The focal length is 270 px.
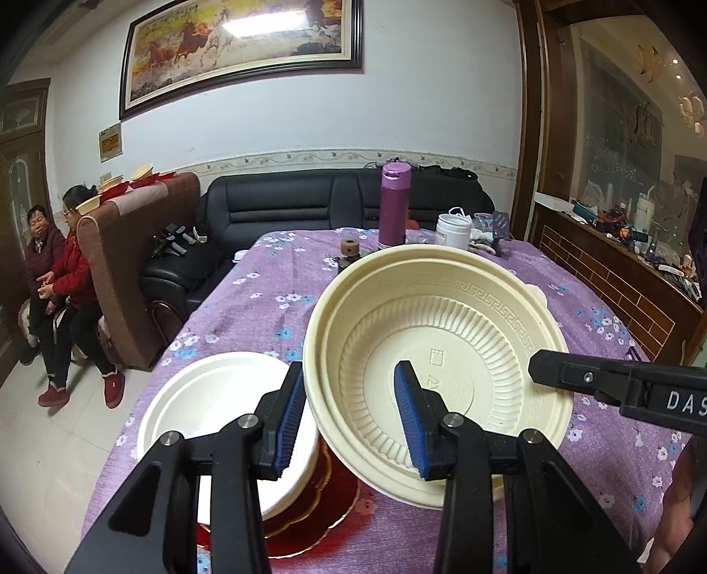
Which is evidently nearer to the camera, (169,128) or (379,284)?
(379,284)

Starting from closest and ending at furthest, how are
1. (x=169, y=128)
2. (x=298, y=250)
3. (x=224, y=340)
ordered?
(x=224, y=340) → (x=298, y=250) → (x=169, y=128)

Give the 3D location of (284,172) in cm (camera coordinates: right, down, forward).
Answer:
(-42.4, -78.3, 153.9)

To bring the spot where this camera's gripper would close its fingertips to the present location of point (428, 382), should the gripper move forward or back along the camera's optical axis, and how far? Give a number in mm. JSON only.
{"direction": "forward", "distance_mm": 24}

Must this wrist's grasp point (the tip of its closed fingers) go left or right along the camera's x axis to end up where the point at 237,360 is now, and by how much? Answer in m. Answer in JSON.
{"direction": "left", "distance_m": 0.099}

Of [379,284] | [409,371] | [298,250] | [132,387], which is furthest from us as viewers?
[132,387]

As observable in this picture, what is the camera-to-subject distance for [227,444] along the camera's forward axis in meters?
0.065

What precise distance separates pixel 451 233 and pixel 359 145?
1.317 metres

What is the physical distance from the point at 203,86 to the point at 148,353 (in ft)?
5.788

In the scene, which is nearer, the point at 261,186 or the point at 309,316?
the point at 309,316

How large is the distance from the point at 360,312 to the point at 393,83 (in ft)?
6.082

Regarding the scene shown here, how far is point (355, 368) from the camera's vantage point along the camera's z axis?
0.150 m

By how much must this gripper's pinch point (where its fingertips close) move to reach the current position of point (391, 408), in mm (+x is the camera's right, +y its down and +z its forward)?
(22, 27, 11)

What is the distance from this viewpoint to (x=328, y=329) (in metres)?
0.130

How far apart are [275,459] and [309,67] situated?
1929 millimetres

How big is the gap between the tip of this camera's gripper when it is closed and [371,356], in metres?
0.031

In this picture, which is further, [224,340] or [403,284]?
[224,340]

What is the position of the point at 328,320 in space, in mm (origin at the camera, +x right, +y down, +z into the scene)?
(-12, 11, 132)

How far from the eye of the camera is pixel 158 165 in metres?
1.488

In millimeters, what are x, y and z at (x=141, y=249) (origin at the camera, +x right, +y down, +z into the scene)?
(-1077, -243, 1064)

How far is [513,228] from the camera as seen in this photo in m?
1.605

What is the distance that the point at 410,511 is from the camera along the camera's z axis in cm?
18.2

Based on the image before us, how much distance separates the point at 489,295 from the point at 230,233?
1.577 m

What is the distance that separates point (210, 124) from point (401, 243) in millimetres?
1715

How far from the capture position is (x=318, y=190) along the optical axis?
1478mm

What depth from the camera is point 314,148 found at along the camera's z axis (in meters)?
1.571

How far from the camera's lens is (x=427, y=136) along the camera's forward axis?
154.3cm
